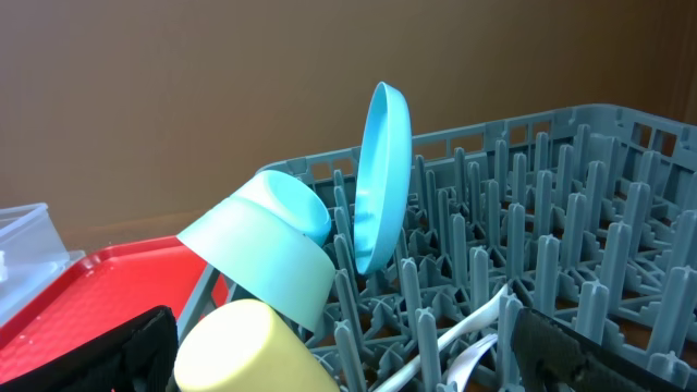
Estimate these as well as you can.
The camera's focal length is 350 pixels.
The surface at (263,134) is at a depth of 0.610 m.
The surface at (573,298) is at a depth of 0.299 m.
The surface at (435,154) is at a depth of 0.521 m.
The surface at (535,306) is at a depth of 0.292 m.
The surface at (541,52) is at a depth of 0.546 m.
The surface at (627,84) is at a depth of 0.560 m.
